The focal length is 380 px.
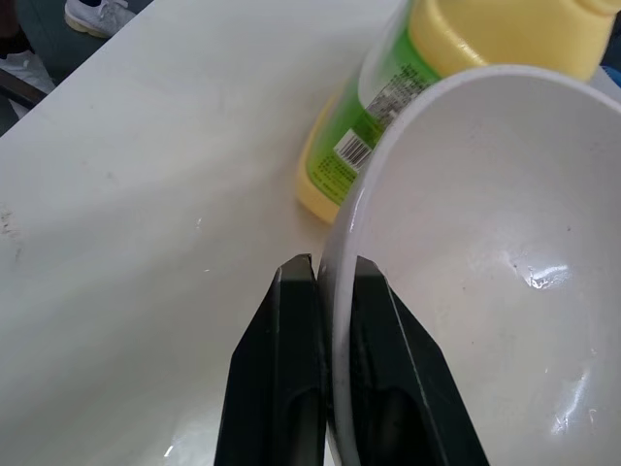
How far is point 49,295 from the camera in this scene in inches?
7.64

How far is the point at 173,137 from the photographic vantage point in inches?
8.99

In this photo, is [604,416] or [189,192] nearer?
[604,416]

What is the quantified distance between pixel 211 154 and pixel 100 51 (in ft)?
0.267

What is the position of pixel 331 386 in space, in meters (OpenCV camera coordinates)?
(0.005, 0.027, 0.067)

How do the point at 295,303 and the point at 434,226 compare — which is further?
the point at 434,226

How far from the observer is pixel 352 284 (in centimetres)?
7.0

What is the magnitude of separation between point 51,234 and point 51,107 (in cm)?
6.6

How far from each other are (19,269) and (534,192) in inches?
9.11

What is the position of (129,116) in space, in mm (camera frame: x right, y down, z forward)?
(-101, -66, 218)

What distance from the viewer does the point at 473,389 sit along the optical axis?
0.443 ft

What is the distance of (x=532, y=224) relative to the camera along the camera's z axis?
142mm

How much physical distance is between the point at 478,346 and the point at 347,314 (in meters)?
0.092

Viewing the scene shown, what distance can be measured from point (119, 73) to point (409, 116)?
193 millimetres

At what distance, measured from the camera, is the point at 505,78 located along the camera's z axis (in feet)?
0.322

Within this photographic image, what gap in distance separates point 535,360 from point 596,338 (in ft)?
0.089

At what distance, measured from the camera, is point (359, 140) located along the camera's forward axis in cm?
16.4

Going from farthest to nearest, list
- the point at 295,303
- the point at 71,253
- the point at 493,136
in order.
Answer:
the point at 71,253
the point at 493,136
the point at 295,303

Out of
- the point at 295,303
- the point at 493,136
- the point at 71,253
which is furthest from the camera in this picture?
the point at 71,253

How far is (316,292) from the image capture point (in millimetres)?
72

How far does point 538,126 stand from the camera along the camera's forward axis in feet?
0.397

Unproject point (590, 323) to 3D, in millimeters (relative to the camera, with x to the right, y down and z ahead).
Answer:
(110, 35, 146)

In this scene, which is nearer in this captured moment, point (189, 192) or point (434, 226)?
point (434, 226)
